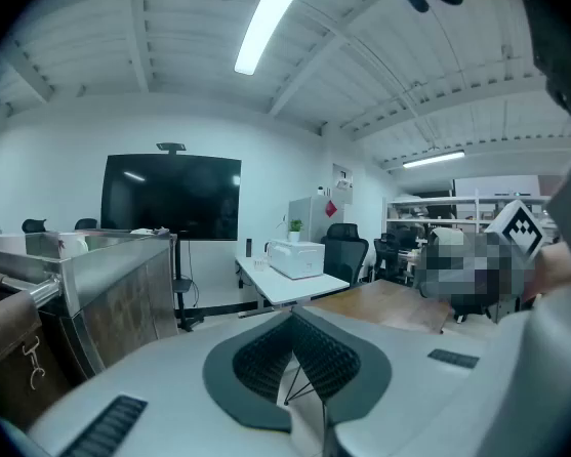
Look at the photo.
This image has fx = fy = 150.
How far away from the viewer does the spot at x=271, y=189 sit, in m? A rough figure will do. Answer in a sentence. The range from the camera to the spot at x=271, y=189 is 2.0 m.
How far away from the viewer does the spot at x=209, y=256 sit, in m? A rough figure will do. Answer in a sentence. The range from the camera to the spot at x=209, y=256 is 1.7 m.
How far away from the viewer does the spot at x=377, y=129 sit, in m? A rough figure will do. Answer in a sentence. The range from the camera to the spot at x=377, y=129 is 2.0 m.
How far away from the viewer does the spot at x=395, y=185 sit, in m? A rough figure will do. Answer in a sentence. The range from the camera to the spot at x=395, y=185 is 3.8 m.
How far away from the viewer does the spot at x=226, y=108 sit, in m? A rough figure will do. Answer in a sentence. The range from the camera to the spot at x=226, y=108 is 1.7 m.
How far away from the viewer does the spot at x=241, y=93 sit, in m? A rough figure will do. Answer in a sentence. The range from the camera to the spot at x=241, y=93 is 1.7 m.
